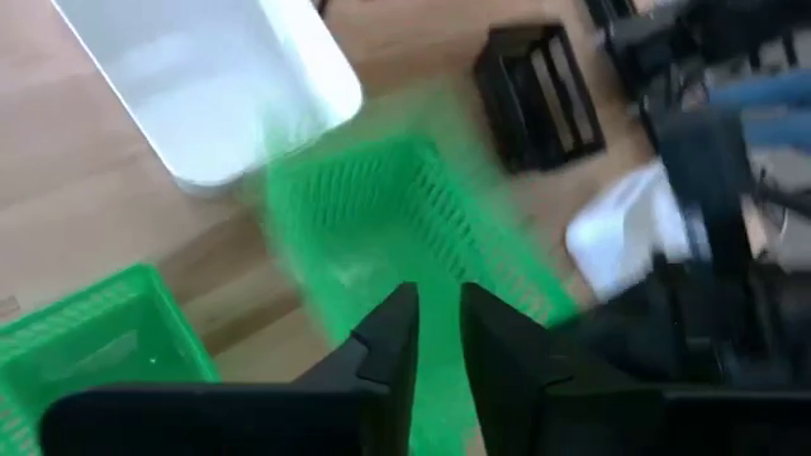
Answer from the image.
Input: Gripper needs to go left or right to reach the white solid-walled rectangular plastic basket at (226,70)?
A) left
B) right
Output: A) left
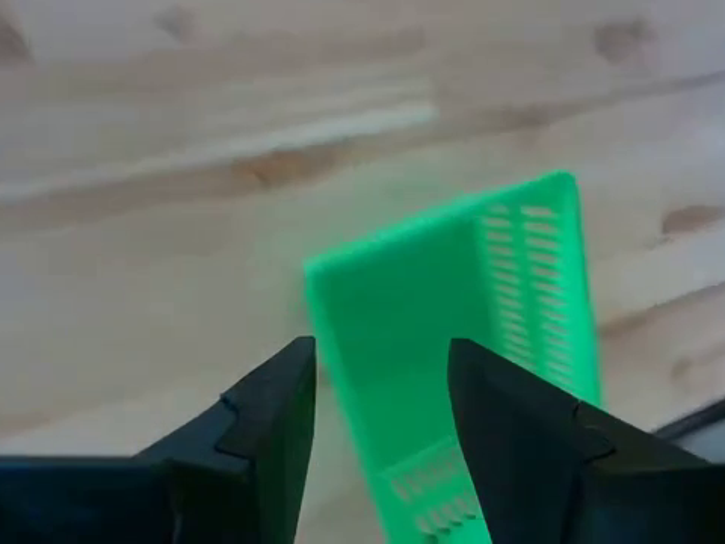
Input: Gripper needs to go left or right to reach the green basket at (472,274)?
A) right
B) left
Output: A) right
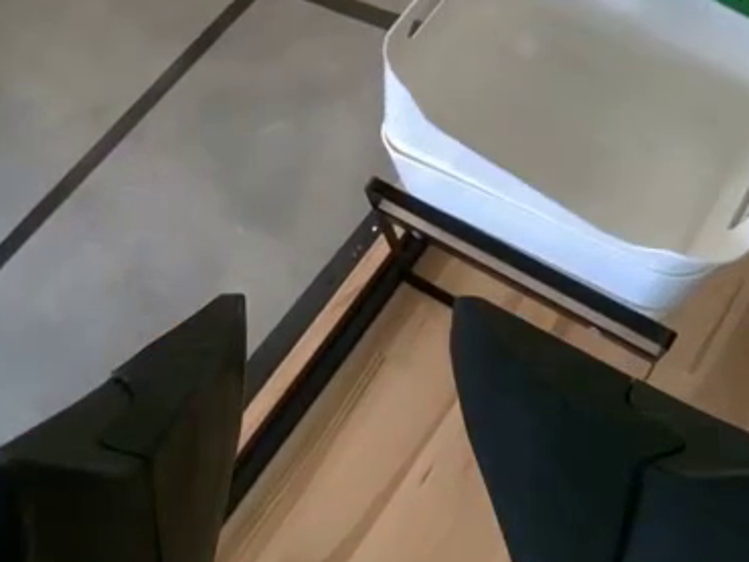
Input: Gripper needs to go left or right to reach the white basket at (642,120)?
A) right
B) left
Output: A) right
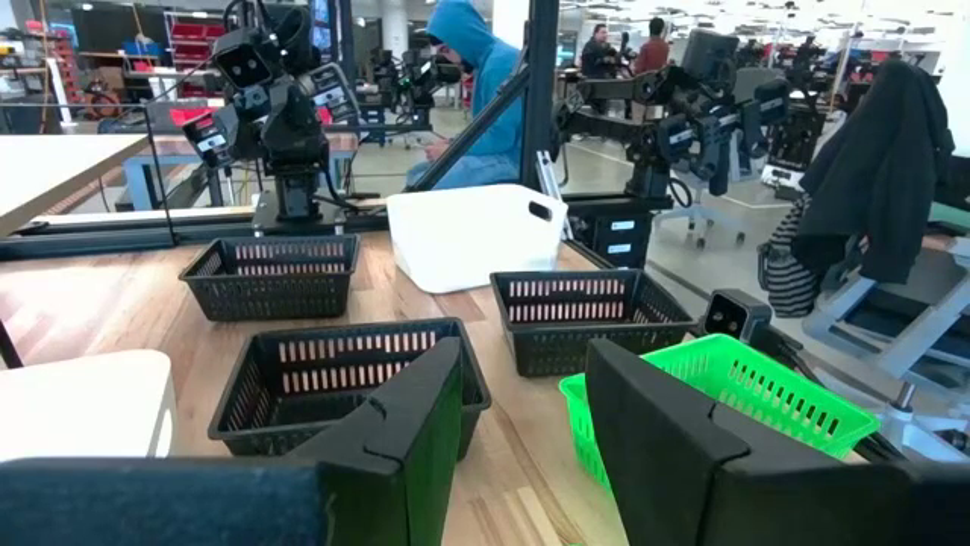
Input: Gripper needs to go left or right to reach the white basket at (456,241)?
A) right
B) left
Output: B) left
